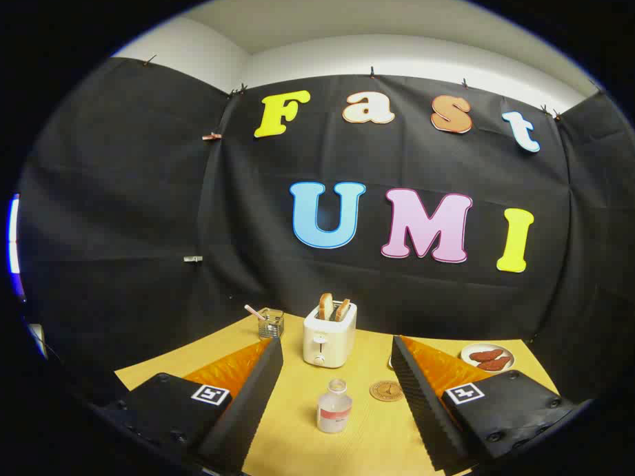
Q: I need to know: is the round brown coaster located at (x=386, y=390) over 210 mm from the camera?
A: Yes.
Q: If I'm looking through this camera, how far away is the plate located at (x=487, y=357) (mm)? Just the number.
A: 462
Q: The white toaster located at (x=328, y=334) — depth (mm)? Just the number.
A: 510
Q: What's the extra depth of the point at (x=357, y=397) beyond the point at (x=343, y=405) (mm)? Just the number.
A: 133
Q: Find which of the point at (x=196, y=249) and the point at (x=395, y=158) lies farther from the camera.
A: point at (x=196, y=249)
Q: From the camera's point of view, is the point at (x=441, y=208) more than 1000 mm away?
A: No.
